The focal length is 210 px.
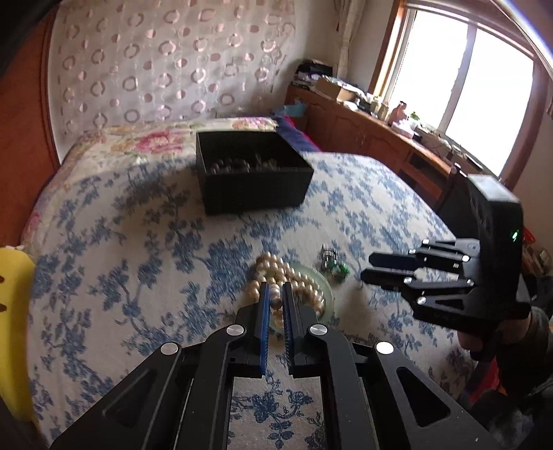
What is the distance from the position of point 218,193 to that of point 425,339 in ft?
0.918

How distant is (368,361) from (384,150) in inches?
59.50

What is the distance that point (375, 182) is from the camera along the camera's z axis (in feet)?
1.289

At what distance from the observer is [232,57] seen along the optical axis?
142.0cm

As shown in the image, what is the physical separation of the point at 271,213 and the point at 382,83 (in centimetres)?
209.7

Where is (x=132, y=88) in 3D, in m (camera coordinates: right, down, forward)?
(-1.256, -1.281, 1.191)

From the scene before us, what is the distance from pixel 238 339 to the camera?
74 mm

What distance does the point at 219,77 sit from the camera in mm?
1535

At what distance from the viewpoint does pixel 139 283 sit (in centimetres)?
16.0

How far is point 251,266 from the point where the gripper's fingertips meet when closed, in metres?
0.075

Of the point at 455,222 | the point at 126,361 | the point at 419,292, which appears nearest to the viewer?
the point at 126,361

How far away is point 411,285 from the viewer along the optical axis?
0.150 meters

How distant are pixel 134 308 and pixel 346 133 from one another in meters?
1.734

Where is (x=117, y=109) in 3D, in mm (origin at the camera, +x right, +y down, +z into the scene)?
(-1425, -1125, 1249)

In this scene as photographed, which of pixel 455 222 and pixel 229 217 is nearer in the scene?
pixel 229 217

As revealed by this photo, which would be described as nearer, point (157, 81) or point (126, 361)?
point (126, 361)

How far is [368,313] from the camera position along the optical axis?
18.8 centimetres

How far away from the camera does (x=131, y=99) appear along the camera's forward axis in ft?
4.140

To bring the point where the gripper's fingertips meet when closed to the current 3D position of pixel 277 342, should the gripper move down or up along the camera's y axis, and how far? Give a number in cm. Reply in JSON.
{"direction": "down", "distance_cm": 5.1}

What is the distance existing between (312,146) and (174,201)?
109.7 centimetres

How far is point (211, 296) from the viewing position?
17.0cm

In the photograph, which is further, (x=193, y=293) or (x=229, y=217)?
(x=229, y=217)

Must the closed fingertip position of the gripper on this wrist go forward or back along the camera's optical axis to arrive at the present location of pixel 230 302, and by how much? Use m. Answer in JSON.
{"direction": "forward", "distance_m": 0.040}

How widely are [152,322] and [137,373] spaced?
0.355 feet

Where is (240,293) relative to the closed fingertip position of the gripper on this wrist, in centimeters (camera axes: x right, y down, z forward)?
(-3.1, 1.5, 4.9)

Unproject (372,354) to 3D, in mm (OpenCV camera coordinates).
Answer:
(36, 45, 65)

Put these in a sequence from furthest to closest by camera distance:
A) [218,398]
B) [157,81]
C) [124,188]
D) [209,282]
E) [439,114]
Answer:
[157,81], [439,114], [124,188], [209,282], [218,398]
